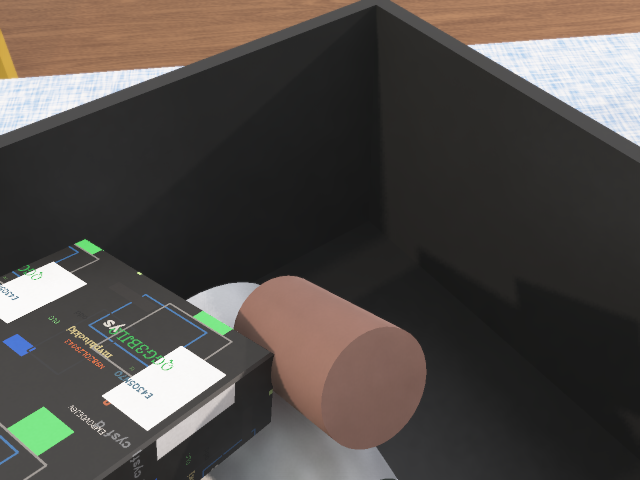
From where the picture was taken, the cylinder at <335, 360> is about 18 cm away.
In this image, the depth of pixel <71, 120> is roughly 24 cm.
Along the camera's viewing axis, pixel <528, 267> is 28 cm out.
Between pixel <323, 102> and pixel <44, 103>, the one lying at greater depth is pixel <44, 103>.
